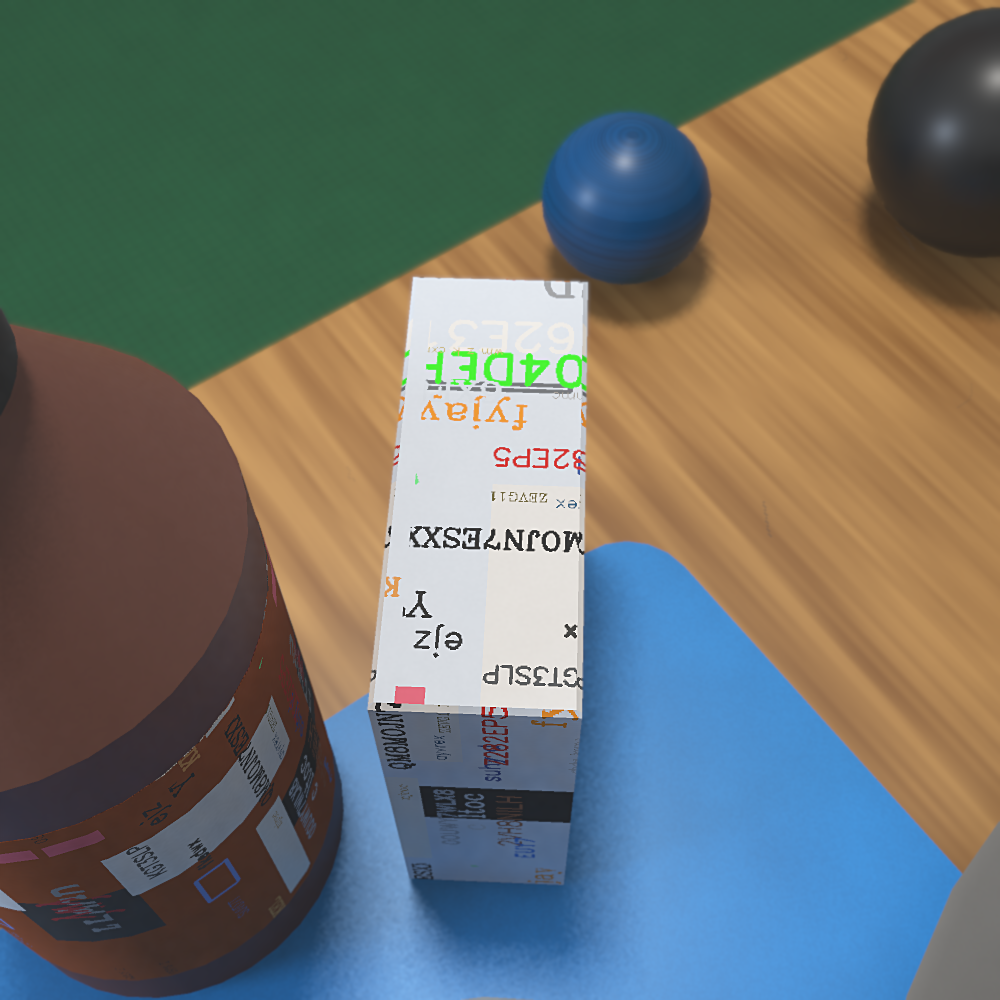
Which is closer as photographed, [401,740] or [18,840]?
[18,840]

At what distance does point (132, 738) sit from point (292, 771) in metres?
0.054

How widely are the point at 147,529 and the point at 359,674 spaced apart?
0.409 ft

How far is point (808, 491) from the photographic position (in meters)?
0.291

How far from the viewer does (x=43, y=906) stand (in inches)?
7.16

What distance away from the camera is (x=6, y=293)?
142.0 cm

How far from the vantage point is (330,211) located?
1479 mm

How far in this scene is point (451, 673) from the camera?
7.02 inches

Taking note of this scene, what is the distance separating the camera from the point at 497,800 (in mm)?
205

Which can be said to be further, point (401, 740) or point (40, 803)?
point (401, 740)

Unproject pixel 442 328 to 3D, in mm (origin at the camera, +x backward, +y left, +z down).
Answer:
(-210, 9, -27)

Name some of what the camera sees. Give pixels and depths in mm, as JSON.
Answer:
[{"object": "box", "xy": [485, 581], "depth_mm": 186}]

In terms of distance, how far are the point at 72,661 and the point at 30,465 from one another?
0.022m

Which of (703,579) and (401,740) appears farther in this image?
(703,579)

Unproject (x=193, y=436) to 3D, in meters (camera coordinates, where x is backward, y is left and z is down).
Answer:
(-0.163, 0.038, -0.008)

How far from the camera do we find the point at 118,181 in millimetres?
1507

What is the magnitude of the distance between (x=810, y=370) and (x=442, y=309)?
4.99 inches

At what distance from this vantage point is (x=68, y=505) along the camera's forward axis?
14.1cm
